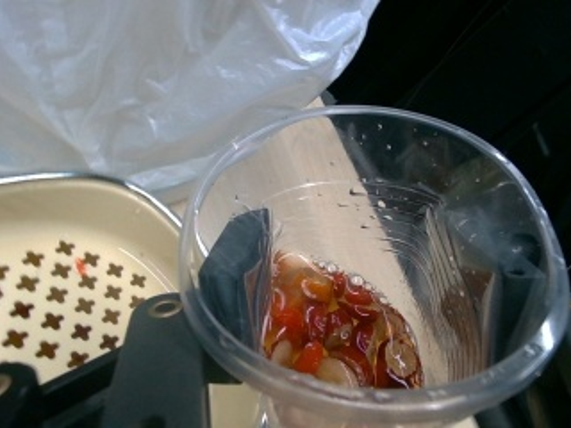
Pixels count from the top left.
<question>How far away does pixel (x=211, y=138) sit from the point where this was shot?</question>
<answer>That's 9.3 inches.</answer>
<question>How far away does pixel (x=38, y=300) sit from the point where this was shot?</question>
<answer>That's 6.4 inches.</answer>
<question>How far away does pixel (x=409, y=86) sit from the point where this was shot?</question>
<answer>That's 61.8 inches.</answer>
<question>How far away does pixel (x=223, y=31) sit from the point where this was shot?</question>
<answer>That's 7.6 inches.</answer>
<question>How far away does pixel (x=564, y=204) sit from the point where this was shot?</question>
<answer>That's 62.6 inches.</answer>
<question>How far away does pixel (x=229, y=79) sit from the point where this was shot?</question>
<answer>That's 8.2 inches.</answer>
